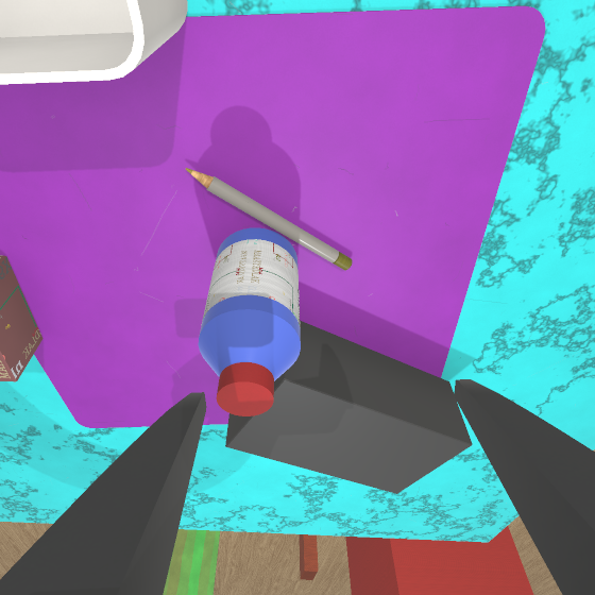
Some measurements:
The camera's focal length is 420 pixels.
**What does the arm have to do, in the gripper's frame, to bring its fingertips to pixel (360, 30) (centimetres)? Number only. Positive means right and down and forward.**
(3, -13, 14)

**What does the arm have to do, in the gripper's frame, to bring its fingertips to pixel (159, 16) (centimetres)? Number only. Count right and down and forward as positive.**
(-6, -12, 8)

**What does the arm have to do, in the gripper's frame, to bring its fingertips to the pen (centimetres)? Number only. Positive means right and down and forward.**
(-2, -2, 17)

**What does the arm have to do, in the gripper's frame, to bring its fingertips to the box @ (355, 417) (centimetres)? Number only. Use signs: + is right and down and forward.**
(4, 13, 16)

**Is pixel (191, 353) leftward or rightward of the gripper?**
left

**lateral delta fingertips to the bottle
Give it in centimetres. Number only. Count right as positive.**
-3

